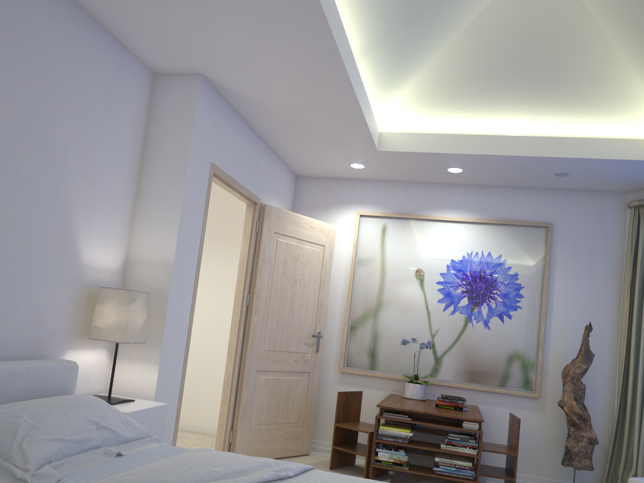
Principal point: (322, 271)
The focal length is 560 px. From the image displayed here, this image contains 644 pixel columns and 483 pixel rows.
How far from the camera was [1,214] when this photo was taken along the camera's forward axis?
233 cm

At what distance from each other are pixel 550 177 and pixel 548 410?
74.5 inches

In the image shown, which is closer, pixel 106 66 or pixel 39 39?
pixel 39 39

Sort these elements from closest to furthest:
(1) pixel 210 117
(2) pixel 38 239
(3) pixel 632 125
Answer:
(2) pixel 38 239
(1) pixel 210 117
(3) pixel 632 125

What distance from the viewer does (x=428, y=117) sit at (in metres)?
4.26

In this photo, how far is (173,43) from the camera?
295 cm

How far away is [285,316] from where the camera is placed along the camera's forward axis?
15.0ft

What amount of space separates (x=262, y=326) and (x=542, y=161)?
2.46 metres

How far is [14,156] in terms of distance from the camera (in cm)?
237

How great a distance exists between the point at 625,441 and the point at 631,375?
1.67ft

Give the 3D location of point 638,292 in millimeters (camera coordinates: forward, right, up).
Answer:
(4357, 2472, -162)

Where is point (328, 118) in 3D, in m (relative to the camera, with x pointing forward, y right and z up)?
(3.75, 0.04, 1.03)

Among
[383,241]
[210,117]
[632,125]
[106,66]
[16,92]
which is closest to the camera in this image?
[16,92]

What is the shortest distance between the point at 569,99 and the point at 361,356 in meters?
2.62

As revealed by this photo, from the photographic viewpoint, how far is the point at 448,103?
13.5 feet

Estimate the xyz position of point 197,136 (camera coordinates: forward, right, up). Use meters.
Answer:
(3.30, -0.74, 0.80)

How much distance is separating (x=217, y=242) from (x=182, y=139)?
7.28 ft

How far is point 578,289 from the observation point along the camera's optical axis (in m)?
4.63

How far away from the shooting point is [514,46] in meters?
3.68

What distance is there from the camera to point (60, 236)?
2681 mm

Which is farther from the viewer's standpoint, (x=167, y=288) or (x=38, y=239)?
(x=167, y=288)

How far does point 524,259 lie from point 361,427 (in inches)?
77.8

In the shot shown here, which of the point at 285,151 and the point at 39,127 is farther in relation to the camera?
the point at 285,151
